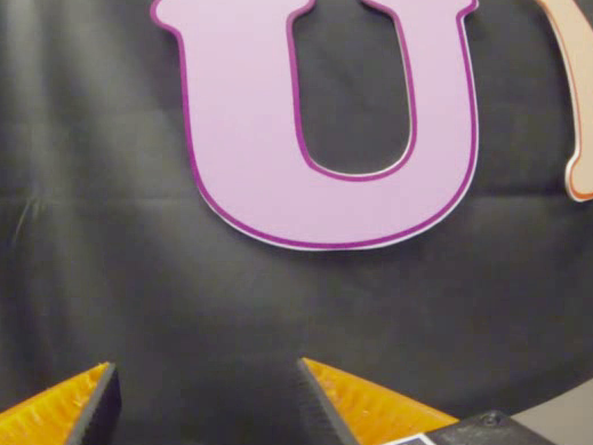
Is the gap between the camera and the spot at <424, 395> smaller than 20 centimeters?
No.
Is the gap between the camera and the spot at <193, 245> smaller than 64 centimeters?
Yes.
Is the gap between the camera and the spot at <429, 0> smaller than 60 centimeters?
Yes.
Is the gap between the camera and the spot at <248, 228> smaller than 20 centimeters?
No.
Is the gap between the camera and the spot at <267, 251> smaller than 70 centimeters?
Yes.
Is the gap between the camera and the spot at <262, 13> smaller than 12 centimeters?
No.
